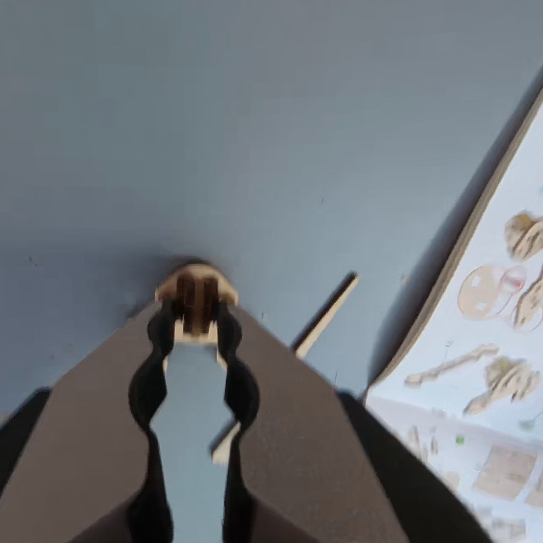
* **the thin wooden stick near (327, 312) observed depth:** 18.4 cm.
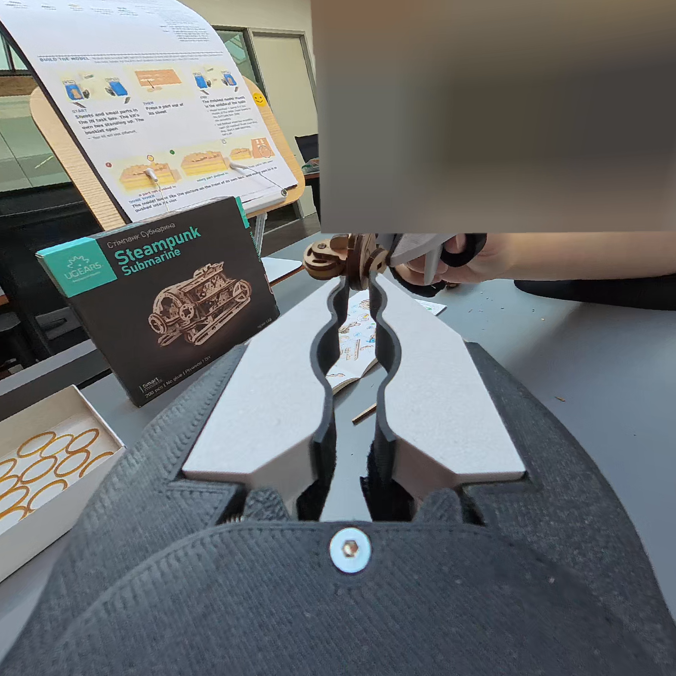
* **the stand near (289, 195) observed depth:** 61.2 cm.
